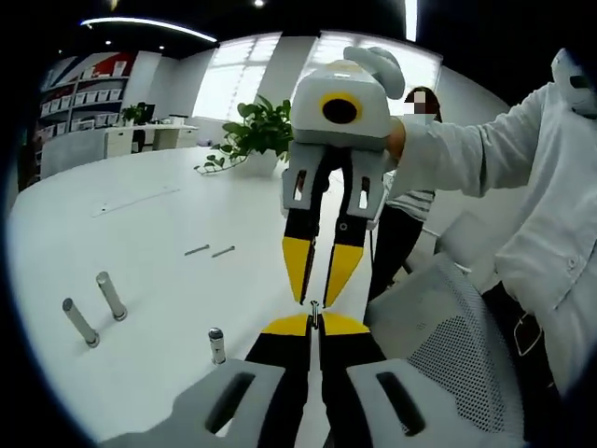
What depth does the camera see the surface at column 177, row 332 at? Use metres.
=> 0.171
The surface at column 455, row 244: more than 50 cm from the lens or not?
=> Yes.
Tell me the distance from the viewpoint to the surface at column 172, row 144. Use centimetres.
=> 243.1
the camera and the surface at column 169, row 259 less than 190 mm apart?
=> No.
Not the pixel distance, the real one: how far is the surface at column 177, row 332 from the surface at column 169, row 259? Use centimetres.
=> 14.2
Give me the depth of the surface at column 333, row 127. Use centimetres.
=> 12.7
